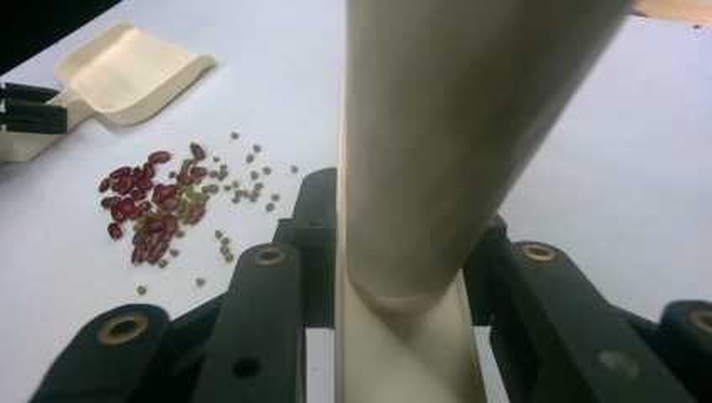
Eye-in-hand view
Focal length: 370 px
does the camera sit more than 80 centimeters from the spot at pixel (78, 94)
no

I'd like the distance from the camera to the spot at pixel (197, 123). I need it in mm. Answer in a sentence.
The z-distance from the camera to the spot at pixel (197, 123) is 294 millimeters.

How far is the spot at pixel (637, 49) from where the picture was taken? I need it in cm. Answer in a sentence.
The spot at pixel (637, 49) appears at a camera distance of 23.0 centimeters.

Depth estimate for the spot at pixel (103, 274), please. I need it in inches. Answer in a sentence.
Seen from the camera, the spot at pixel (103, 274) lies at a depth of 8.9 inches.

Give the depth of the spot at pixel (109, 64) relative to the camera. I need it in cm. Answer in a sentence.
The distance from the camera to the spot at pixel (109, 64) is 39.2 centimeters.

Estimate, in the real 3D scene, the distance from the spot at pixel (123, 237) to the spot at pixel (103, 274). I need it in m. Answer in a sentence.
Taking depth into account, the spot at pixel (123, 237) and the spot at pixel (103, 274) are 0.026 meters apart.

